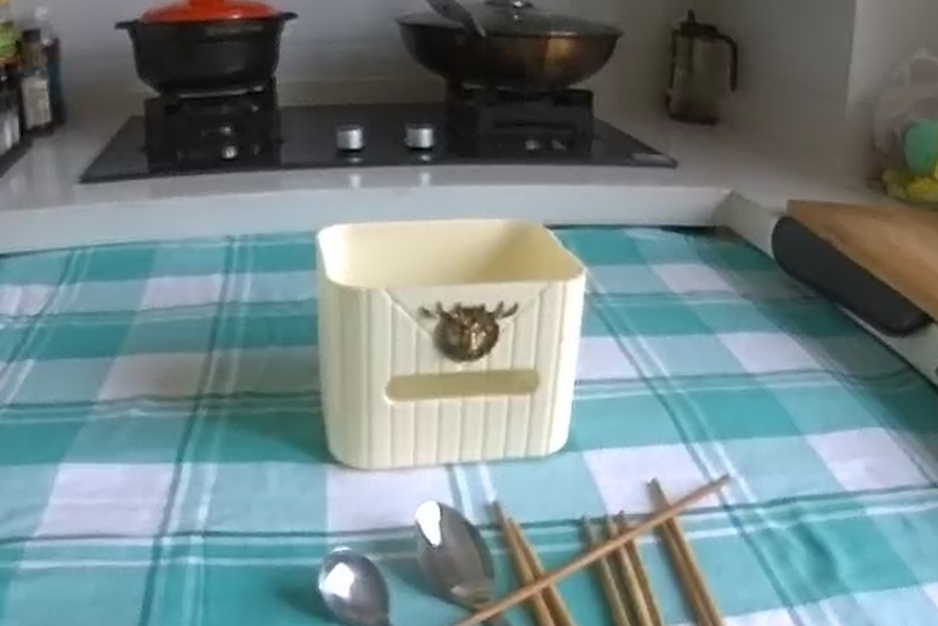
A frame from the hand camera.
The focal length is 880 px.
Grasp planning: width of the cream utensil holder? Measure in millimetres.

161 mm

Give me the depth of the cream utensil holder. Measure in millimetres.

517 mm

